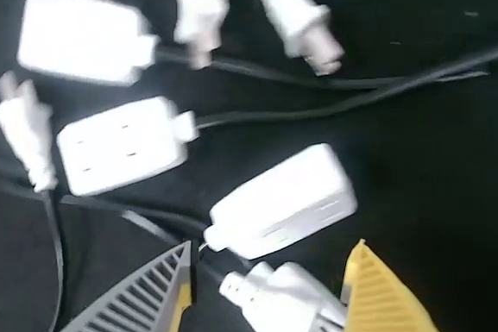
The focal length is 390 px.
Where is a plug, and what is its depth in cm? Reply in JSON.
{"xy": [22, 116], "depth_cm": 17.3}
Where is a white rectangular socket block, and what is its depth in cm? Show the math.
Position in the image: (123, 145)
Edges: (117, 106), (139, 179)
Size in the image = √((139 − 117)² + (179 − 106)²) = 76 px
Real size ≈ 3.2 cm
Distance from the camera = focal length × real size ÷ size in the image = 390 × 3.2 ÷ 76 = 16.4 cm
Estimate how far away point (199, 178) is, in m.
0.176
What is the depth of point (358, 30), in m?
0.158
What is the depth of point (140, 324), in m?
0.091
